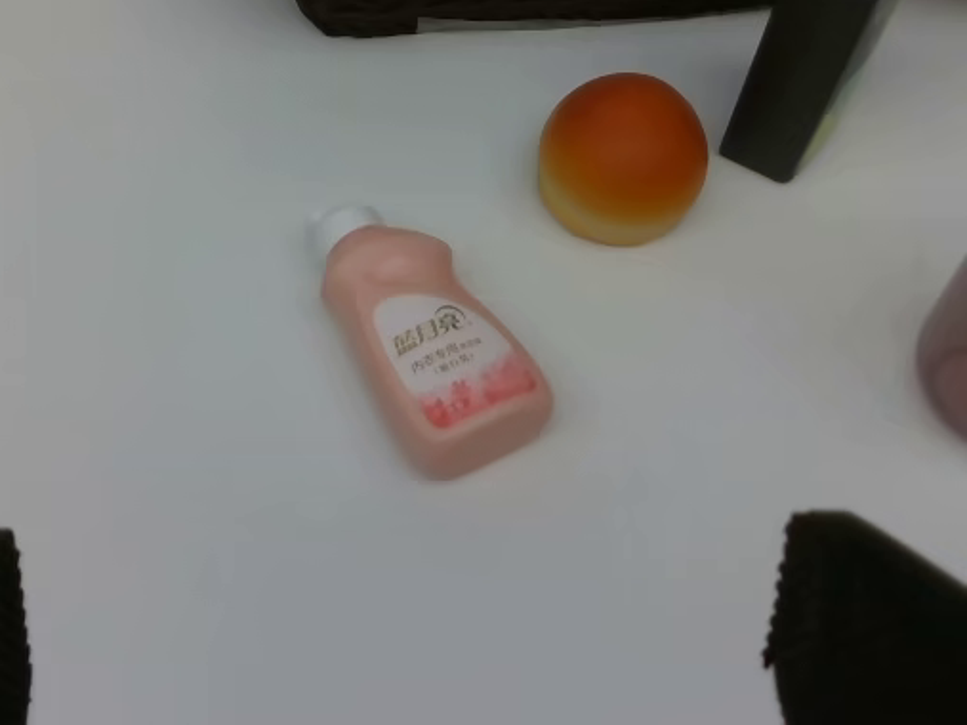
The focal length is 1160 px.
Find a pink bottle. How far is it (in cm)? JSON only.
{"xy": [433, 367], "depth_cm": 40.7}
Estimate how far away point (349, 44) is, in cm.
54.4
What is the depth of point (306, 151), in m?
0.51
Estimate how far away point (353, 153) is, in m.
0.51
